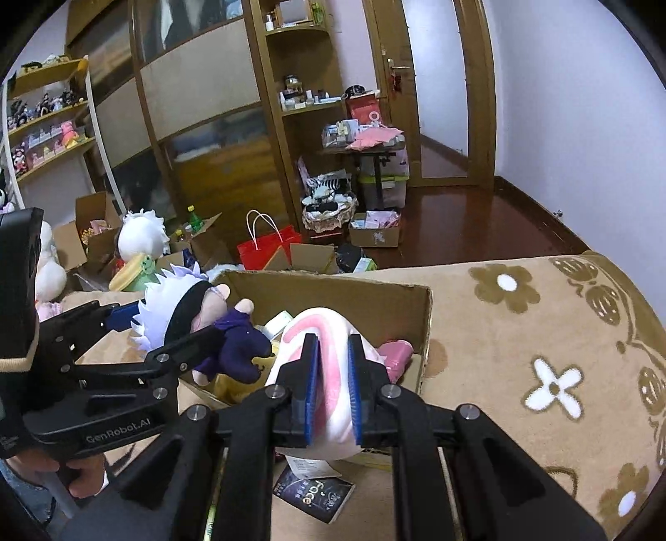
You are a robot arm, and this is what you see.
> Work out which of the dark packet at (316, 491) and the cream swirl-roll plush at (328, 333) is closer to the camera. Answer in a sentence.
That's the cream swirl-roll plush.
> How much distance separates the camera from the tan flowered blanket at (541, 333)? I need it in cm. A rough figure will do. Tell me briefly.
Depth: 25 cm.
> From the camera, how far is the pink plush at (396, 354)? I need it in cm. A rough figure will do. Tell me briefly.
About 25 cm.
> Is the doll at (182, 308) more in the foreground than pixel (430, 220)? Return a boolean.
true
